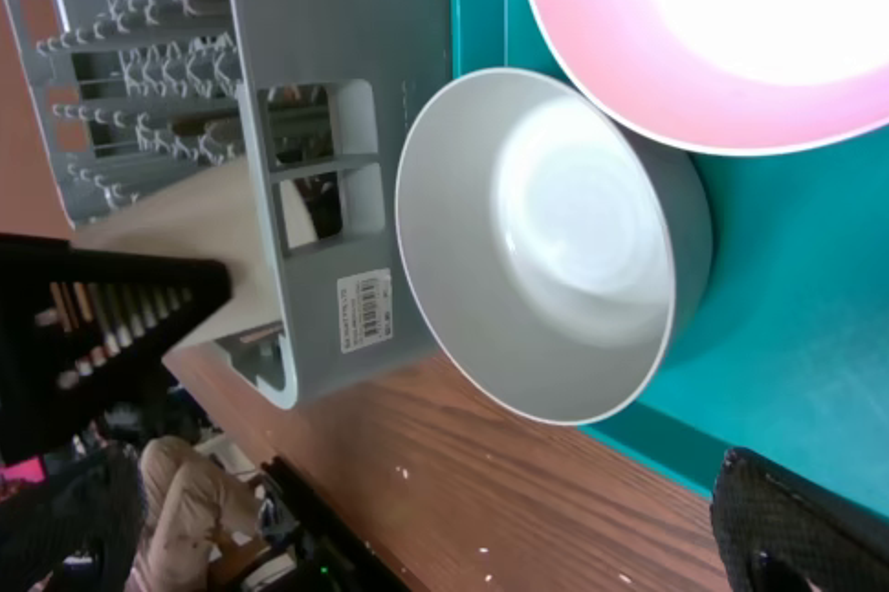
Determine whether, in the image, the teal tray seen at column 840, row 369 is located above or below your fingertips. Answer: The teal tray seen at column 840, row 369 appears above the fingertips in the image.
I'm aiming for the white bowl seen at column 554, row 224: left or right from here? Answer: Confirmed: right.
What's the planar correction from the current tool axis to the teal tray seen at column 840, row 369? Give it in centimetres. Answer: The gripper should go 12.1cm to the right and 3.0cm down.
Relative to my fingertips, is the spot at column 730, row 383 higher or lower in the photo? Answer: The spot at column 730, row 383 is higher in the photo.
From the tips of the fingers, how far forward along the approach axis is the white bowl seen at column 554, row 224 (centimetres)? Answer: Close to 15.1cm.
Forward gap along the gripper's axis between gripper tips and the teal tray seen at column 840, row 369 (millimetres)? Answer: Roughly 73mm.
